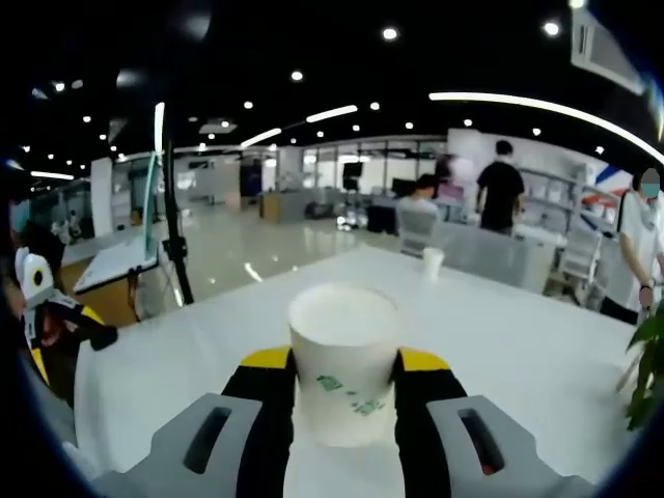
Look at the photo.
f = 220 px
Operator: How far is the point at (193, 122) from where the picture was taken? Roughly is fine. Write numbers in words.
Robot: three hundred forty-nine centimetres
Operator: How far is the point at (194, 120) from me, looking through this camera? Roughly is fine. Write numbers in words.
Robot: three hundred forty centimetres
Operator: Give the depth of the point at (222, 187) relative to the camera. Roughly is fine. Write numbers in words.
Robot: four hundred ninety-nine centimetres
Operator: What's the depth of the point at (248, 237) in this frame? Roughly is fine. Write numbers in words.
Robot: four hundred eight centimetres
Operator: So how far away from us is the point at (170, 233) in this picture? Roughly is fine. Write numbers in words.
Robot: fifty centimetres
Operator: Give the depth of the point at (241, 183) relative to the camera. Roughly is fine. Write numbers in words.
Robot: five hundred six centimetres
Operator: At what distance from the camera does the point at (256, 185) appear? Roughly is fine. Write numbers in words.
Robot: five hundred sixteen centimetres
